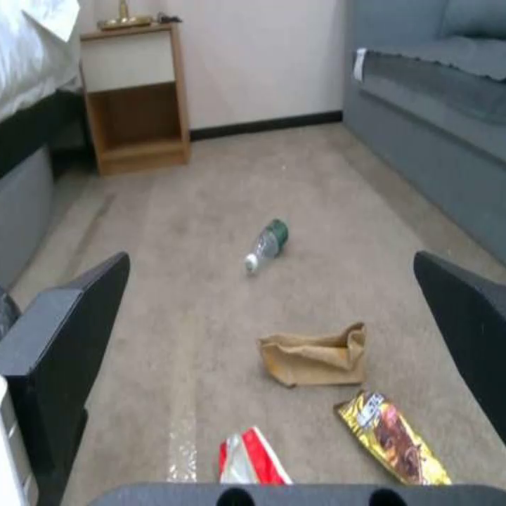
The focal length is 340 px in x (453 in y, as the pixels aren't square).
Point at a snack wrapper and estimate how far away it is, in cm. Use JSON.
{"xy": [373, 419], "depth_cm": 50.4}
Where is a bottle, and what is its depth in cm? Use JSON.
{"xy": [270, 243], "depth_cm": 87.3}
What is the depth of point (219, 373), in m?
0.621
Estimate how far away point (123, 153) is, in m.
1.536
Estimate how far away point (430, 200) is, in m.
1.047
